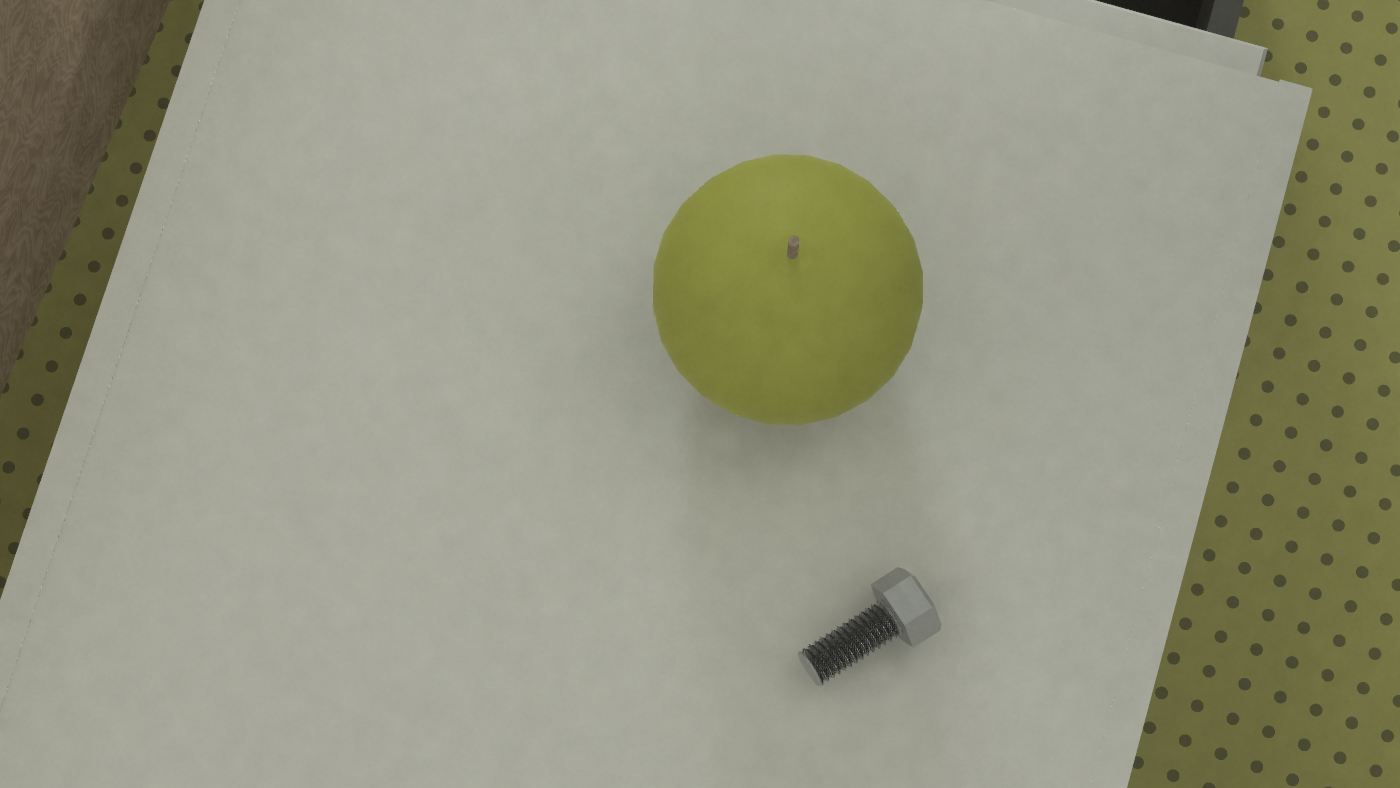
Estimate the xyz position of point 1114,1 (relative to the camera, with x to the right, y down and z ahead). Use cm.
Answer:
(12.8, -12.1, 131.1)

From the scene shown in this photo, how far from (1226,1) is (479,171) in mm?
282

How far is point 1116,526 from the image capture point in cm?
100.5

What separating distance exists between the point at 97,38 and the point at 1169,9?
1.079 ft

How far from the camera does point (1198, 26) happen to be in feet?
4.21

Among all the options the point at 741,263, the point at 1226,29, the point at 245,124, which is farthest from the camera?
the point at 1226,29

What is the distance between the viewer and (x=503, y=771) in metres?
0.99

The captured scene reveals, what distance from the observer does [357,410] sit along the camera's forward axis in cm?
100.9

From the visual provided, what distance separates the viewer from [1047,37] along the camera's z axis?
3.399 feet

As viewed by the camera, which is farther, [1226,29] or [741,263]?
[1226,29]

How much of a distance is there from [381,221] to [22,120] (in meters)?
0.21

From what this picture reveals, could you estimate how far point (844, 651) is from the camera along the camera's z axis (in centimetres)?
98.4

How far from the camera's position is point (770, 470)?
100.7cm

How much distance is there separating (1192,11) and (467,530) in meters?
0.40

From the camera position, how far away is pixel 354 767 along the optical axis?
98.7 cm

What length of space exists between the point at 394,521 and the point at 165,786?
0.269ft

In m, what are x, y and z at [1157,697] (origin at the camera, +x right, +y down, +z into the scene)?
(0.137, 0.091, 1.266)

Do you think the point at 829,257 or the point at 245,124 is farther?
the point at 245,124

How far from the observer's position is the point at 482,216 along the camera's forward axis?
1022mm

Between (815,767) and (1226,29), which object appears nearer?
(815,767)

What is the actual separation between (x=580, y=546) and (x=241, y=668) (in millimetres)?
84

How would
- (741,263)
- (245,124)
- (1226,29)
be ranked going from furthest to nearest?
(1226,29)
(245,124)
(741,263)

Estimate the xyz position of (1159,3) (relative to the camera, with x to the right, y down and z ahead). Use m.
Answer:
(0.142, -0.121, 1.311)
